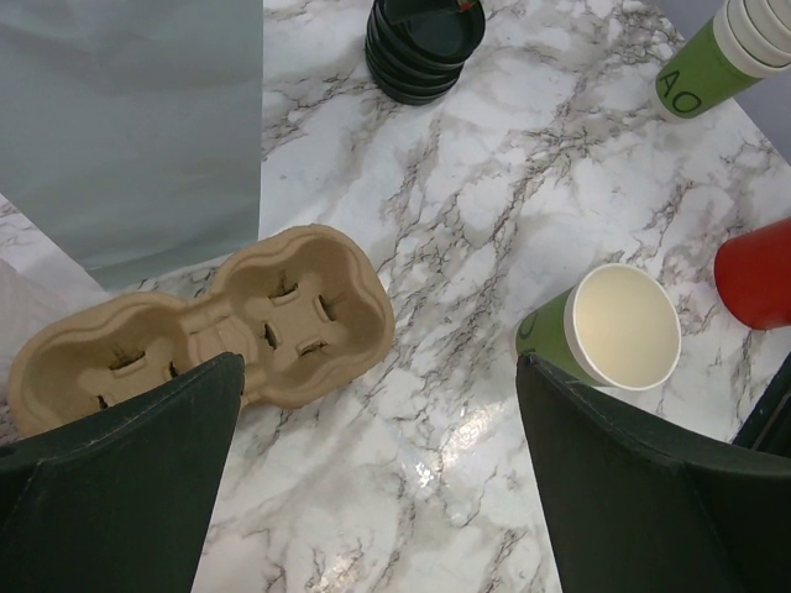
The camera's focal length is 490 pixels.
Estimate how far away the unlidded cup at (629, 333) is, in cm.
32.8
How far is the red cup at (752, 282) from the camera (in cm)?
50.6
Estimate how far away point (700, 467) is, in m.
0.06
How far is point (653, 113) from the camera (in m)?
0.54
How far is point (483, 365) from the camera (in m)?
0.41
